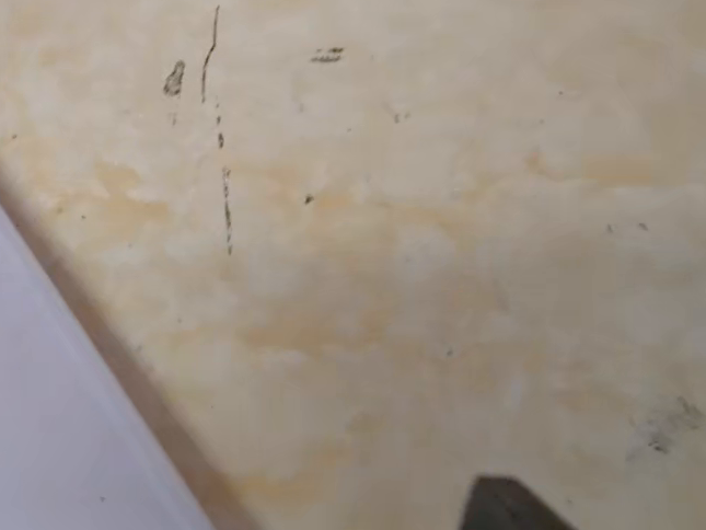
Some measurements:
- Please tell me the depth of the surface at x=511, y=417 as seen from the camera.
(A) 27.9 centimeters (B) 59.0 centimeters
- A
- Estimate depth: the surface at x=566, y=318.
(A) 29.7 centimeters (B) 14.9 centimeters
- A
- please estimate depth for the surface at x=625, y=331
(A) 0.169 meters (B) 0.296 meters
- B
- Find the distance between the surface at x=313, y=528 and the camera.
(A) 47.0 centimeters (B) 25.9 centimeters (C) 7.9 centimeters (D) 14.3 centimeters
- B
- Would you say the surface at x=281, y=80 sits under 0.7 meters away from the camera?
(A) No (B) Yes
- B
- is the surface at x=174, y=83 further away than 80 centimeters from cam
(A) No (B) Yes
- A
